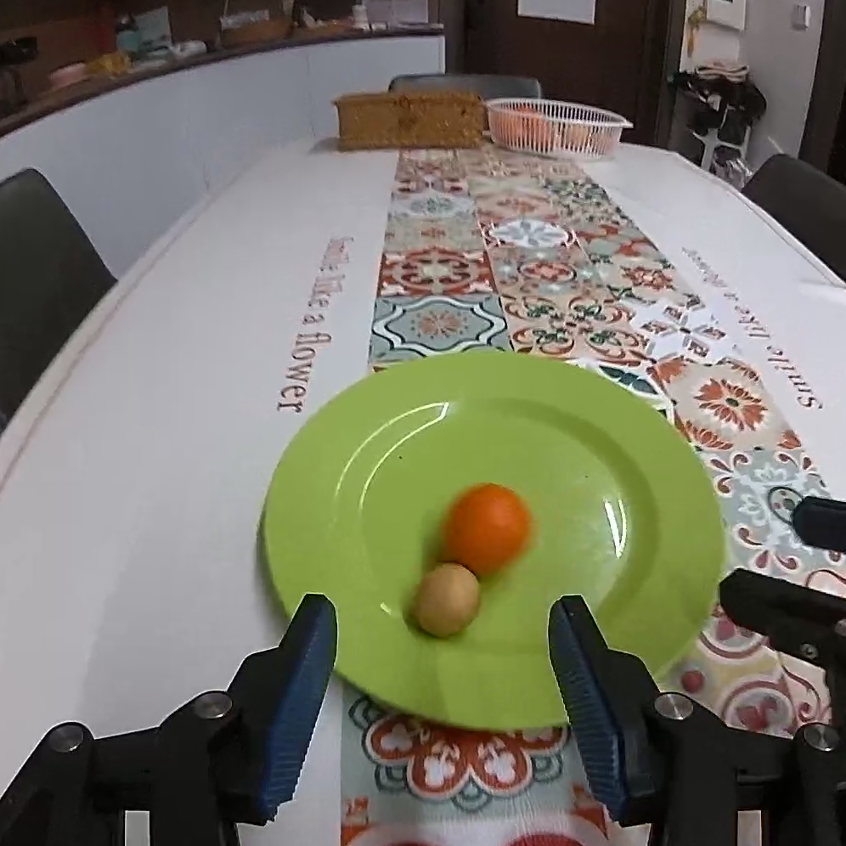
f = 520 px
(1) What sign is the green plate at column 620, row 497's horizontal offset from centre if leftward counts as positive, positive or negative?
Solution: negative
(2) If the green plate at column 620, row 497 must leave the photo by the nearest side, which way does it travel, right or left?
Solution: right
